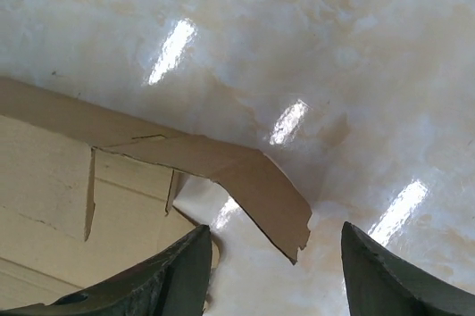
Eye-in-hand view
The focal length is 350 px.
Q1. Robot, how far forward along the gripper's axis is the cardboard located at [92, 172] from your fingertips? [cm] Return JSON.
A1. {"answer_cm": 2.3}

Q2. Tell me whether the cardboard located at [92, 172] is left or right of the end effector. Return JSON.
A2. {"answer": "left"}

